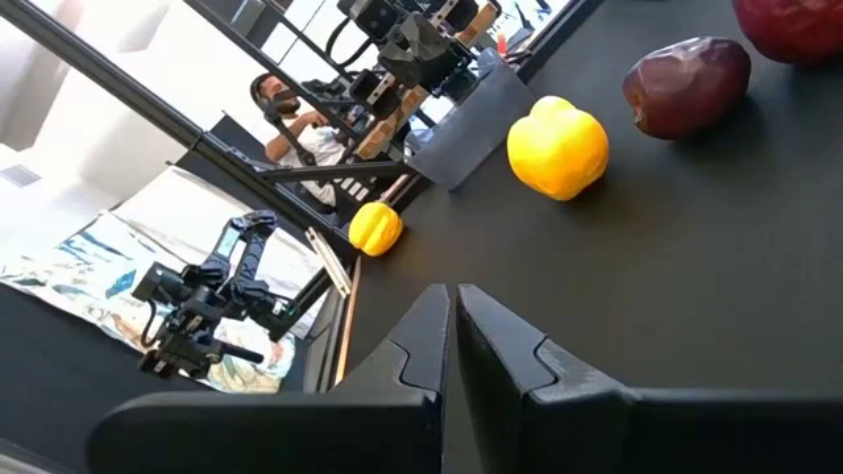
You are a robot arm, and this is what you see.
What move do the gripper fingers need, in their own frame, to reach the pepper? 0.10m right, 0.00m up, 0.25m forward.
